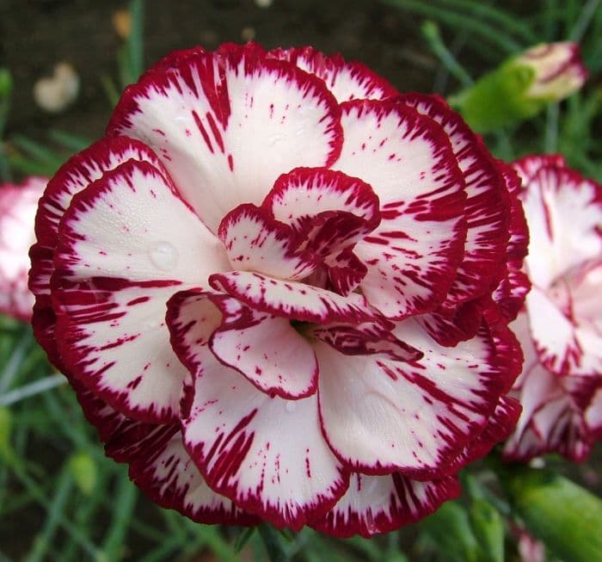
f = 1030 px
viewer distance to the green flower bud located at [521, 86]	17.9 cm.
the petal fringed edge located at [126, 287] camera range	11.4 cm.
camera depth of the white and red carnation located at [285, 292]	11.0 cm.
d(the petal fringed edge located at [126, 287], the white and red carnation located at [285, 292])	1.8 cm.
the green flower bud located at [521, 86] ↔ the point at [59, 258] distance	9.8 cm.
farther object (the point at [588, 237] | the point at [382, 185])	The point at [588, 237].
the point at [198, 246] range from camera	11.8 cm.
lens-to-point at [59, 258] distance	11.2 cm.
